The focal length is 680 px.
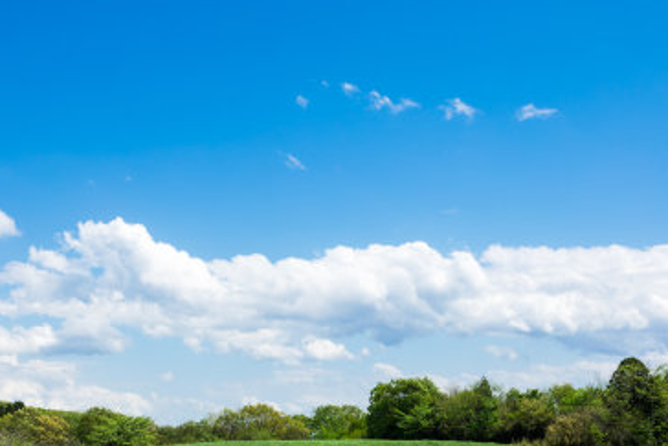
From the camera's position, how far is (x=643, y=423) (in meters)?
69.6

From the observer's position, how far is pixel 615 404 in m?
72.8

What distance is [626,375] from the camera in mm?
72155

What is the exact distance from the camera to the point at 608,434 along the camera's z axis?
72.9m

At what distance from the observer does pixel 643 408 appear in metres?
70.8
